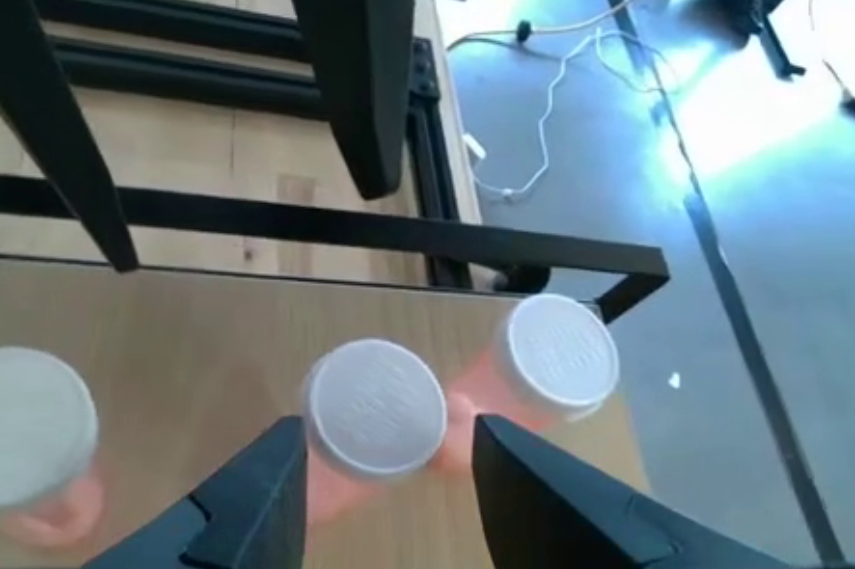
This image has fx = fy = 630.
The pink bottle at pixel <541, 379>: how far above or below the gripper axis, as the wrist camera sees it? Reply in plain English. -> The vertical component of the pink bottle at pixel <541, 379>'s offset from the gripper axis, in the wrist image, is 0.1 in up.
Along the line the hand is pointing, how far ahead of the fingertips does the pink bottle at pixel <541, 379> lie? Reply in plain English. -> The fingertips would come level with the pink bottle at pixel <541, 379> after a forward move of 0.7 in.
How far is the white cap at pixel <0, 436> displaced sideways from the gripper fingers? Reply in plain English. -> In the left-right direction, the white cap at pixel <0, 436> is displaced from the claw by 2.5 in to the left.
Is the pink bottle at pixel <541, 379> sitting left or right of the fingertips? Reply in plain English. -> To line up with the pink bottle at pixel <541, 379>, the gripper must shift right.
